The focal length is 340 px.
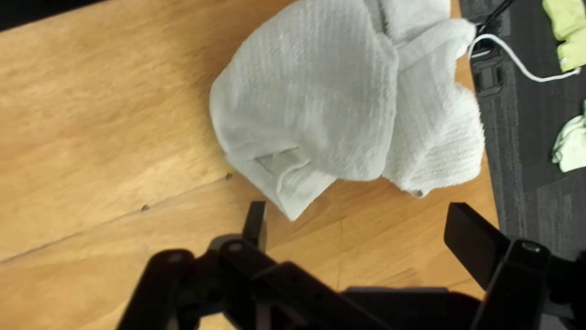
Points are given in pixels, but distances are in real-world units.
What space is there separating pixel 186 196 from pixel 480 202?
27.4 cm

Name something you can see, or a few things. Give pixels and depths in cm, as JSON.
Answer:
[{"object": "floor", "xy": [527, 193], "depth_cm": 147.3}]

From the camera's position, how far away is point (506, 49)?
129.7cm

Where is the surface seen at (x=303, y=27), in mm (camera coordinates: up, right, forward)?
(86, 6, 207)

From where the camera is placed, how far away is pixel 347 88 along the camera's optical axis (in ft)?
0.682

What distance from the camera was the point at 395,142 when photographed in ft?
0.779

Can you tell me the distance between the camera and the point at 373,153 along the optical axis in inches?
8.41

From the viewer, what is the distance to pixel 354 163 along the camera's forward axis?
217 millimetres

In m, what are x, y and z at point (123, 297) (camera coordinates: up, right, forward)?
(-0.106, -0.138, 0.272)

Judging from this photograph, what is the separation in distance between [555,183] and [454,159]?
5.363 ft

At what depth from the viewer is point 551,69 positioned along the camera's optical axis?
1.371m

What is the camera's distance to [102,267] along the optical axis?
26.3 cm

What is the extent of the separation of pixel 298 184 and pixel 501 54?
1.389 m

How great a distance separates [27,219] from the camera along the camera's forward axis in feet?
0.800

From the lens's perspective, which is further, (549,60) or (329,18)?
(549,60)

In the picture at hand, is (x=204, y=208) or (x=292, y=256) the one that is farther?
(x=292, y=256)

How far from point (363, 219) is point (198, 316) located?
0.698 feet
